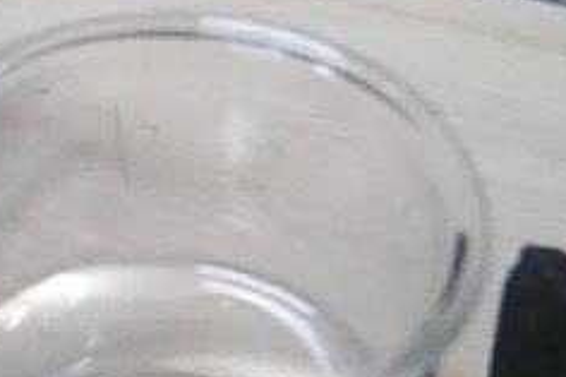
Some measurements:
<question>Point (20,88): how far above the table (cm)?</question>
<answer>4.7cm</answer>
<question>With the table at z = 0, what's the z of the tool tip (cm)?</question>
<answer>2.7cm</answer>
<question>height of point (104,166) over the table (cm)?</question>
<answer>1.7cm</answer>
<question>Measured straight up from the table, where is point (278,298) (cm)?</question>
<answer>0.0cm</answer>
